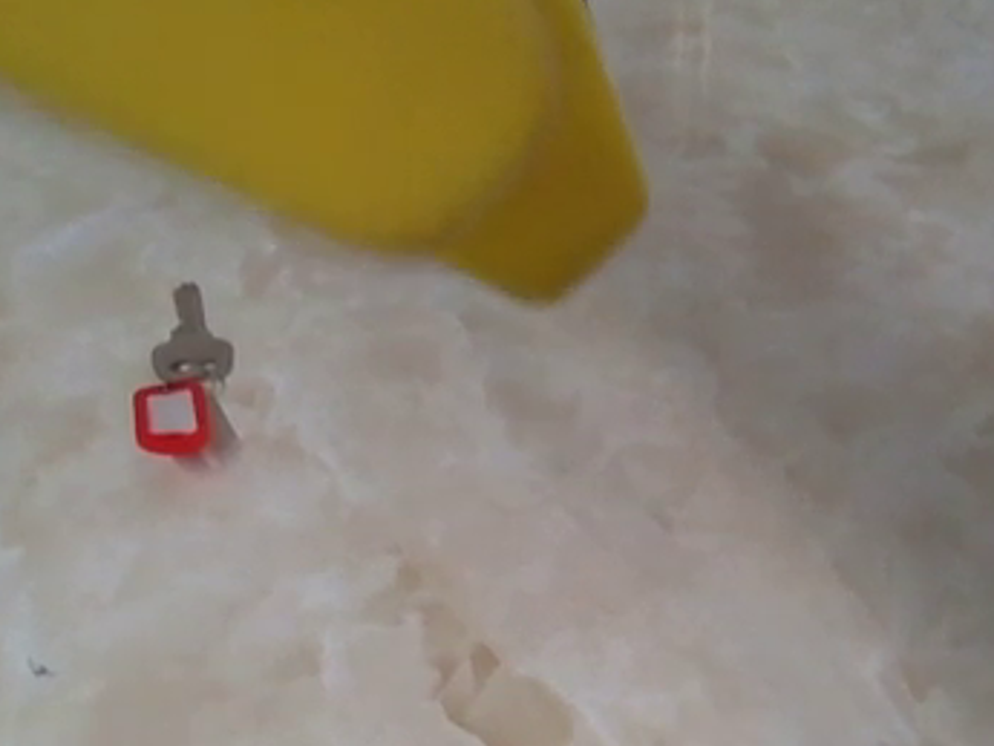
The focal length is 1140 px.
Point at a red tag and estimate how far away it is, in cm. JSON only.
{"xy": [174, 421], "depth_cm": 35.2}
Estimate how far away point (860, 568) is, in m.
0.326
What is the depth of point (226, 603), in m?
0.318
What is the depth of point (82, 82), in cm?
5.2
